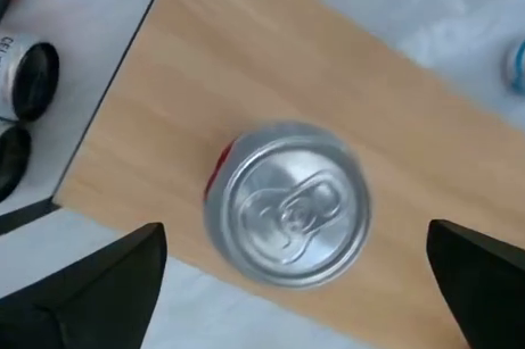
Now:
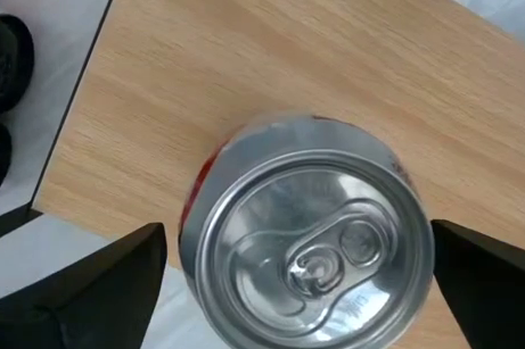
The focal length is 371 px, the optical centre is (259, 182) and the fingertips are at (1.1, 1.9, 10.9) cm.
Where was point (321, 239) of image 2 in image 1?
[301, 196]
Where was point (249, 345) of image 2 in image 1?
[254, 273]
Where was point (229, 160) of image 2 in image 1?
[243, 145]
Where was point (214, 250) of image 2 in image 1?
[233, 202]
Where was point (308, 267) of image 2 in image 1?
[292, 214]
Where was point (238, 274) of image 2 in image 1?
[248, 219]
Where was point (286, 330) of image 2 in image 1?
[278, 259]
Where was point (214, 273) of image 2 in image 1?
[232, 218]
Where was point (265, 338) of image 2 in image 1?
[265, 267]
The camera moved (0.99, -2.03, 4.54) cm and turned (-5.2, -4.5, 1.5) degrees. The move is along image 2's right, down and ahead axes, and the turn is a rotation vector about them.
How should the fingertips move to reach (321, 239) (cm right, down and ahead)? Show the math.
In image 1: (301, 196)
Lens distortion: small
Without the rotation = (301, 196) rotated by (5.2, 4.5, -1.5) degrees = (331, 161)
Shift in y = 161 − 239 = -78 px
Pixels from centre = 161 − 182 = -21 px
Depth = (focal length × move down − pixels from centre × move ahead) ÷ shift = (371 × (-2.03) − (-21) × 4.54) ÷ (-78) = (-753.13 − (-95.34)) ÷ (-78) = -657.79 ÷ (-78) = 8.4 cm
Right of the camera = (x − centre x) × depth ÷ focal length = (321 − 259) × 8.4 ÷ 371 = 1.4 cm
Down from the camera = (y − centre y) × depth ÷ focal length = (239 − 182) × 8.4 ÷ 371 = 1.3 cm
Offset = (right, down, depth) − fingertips = (1.4, 1.3, 8.4) − (1.1, 1.9, 10.9) = (0.3, -0.6, -2.5) cm
Between the fingers? maybe
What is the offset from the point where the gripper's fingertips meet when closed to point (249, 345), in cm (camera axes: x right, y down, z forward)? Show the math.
In image 1: (254, 273)
Lens distortion: small
Without the rotation = (254, 273) rotated by (5.2, 4.5, -1.5) degrees = (285, 238)
Shift in y = 238 − 345 = -107 px
Pixels from centre = 238 − 182 = 56 px
Depth = (focal length × move down − pixels from centre × move ahead) ÷ shift = (371 × (-2.03) − 56 × 4.54) ÷ (-107) = (-753.13 − 254.24) ÷ (-107) = -1007.37 ÷ (-107) = 9.4 cm
Right of the camera = (x − centre x) × depth ÷ focal length = (249 − 259) × 9.4 ÷ 371 = -0.3 cm
Down from the camera = (y − centre y) × depth ÷ focal length = (345 − 182) × 9.4 ÷ 371 = 4.1 cm
Offset = (right, down, depth) − fingertips = (-0.3, 4.1, 9.4) − (1.1, 1.9, 10.9) = (-1.4, 2.2, -1.5) cm
Between the fingers? maybe
